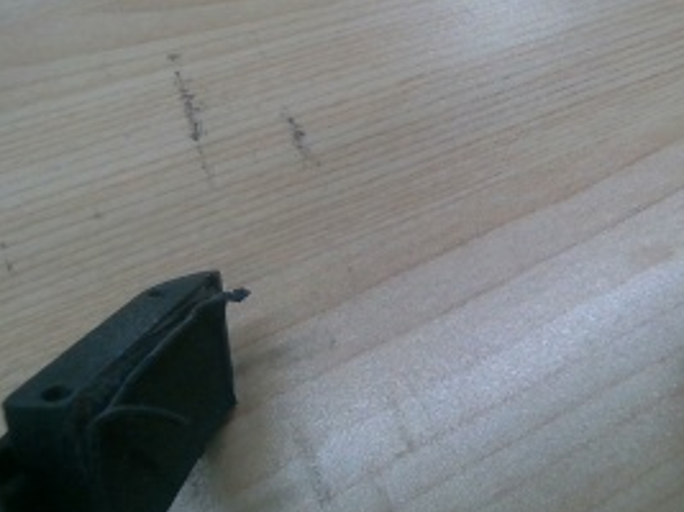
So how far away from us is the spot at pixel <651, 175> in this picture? 112 mm or so.
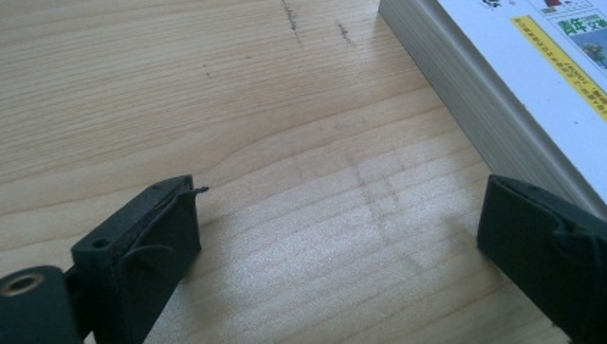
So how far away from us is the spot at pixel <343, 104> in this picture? 124 mm or so.
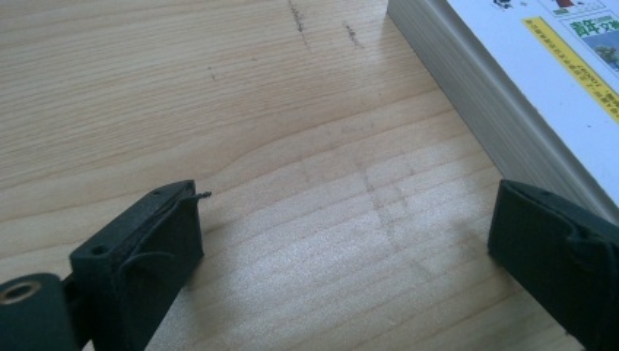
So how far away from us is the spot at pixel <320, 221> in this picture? 103 mm or so.
